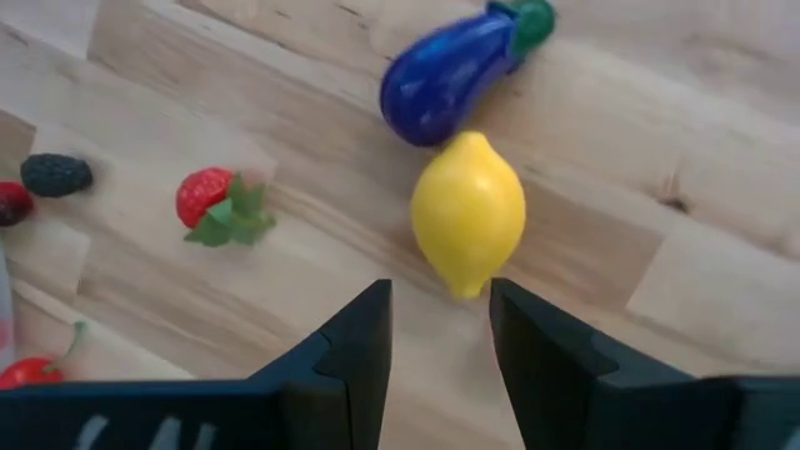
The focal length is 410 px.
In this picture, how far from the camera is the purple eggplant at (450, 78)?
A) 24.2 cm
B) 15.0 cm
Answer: B)
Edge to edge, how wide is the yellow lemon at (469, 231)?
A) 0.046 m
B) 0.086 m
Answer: A)
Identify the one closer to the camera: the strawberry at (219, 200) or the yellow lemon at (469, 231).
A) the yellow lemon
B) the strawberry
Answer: A)
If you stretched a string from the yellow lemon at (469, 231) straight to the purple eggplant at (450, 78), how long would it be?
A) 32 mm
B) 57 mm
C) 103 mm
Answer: B)
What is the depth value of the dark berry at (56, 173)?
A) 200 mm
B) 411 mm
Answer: A)
